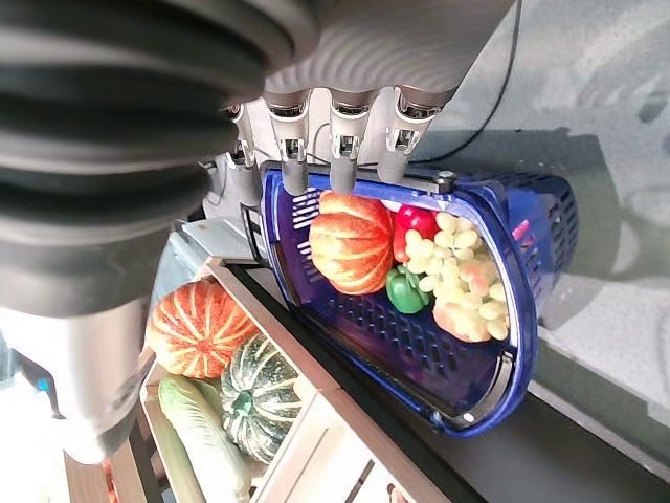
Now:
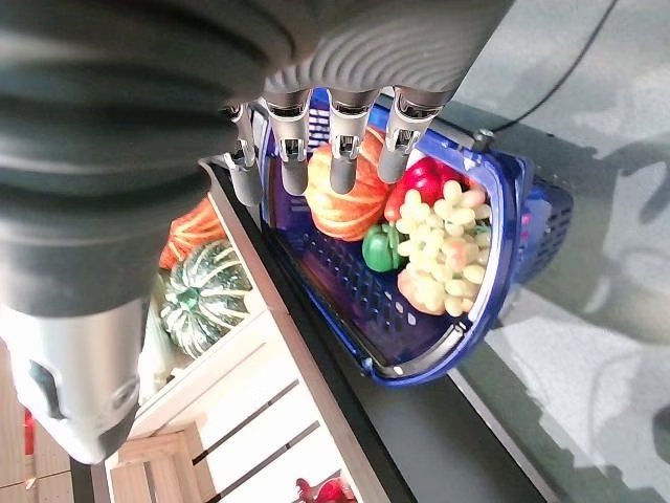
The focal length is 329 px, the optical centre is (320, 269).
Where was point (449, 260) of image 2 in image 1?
[471, 286]
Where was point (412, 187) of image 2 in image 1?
[409, 227]
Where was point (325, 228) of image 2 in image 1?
[346, 289]
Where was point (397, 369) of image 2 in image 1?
[467, 416]
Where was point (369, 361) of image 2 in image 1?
[436, 414]
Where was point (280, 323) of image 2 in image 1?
[334, 402]
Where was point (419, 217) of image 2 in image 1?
[426, 253]
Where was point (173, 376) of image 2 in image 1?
[254, 487]
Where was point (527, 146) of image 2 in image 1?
[501, 147]
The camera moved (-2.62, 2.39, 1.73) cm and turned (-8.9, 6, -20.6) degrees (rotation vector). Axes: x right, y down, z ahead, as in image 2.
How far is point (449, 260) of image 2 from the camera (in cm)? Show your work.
In image 1: (471, 286)
Lens distortion: small
With the camera's turn undone = (471, 286) rotated by (8.9, -6, 20.6) degrees = (425, 280)
Disparity in x = 425 − 449 = -24 px
Pixels from centre = 425 − 320 = 105 px
Depth = (focal length × move right − pixels from centre × move ahead) / disparity = (329 × (-2.62) − 105 × 1.73) / (-24) = (-861.98 − 181.65) / (-24) = -1043.63 / (-24) = 43.5 cm
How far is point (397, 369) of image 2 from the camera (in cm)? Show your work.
In image 1: (467, 416)
Lens distortion: small
With the camera's turn undone = (467, 416) rotated by (8.9, -6, 20.6) degrees = (374, 387)
Disparity in x = 374 − 397 = -23 px
Pixels from centre = 374 − 320 = 54 px
Depth = (focal length × move right − pixels from centre × move ahead) / disparity = (329 × (-2.62) − 54 × 1.73) / (-23) = (-861.98 − 93.42) / (-23) = -955.4 / (-23) = 41.5 cm
